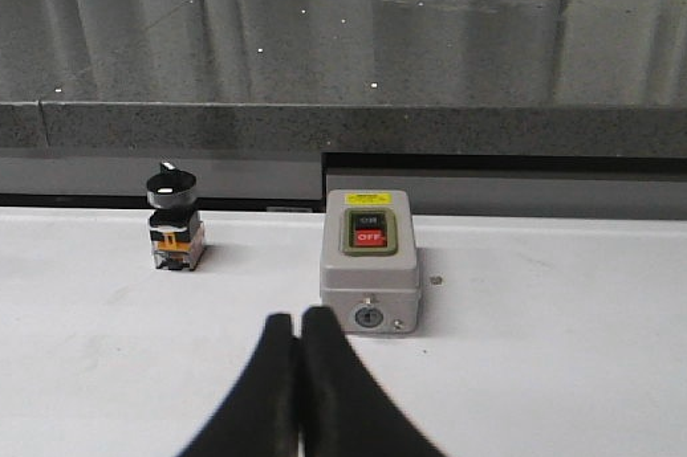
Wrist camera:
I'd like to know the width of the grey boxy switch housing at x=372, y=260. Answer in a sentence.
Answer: The estimated width of the grey boxy switch housing at x=372, y=260 is 58 millimeters.
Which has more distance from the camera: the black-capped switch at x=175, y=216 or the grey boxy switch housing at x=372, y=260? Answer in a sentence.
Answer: Between the black-capped switch at x=175, y=216 and the grey boxy switch housing at x=372, y=260, the one that lies farther from the camera is the black-capped switch.
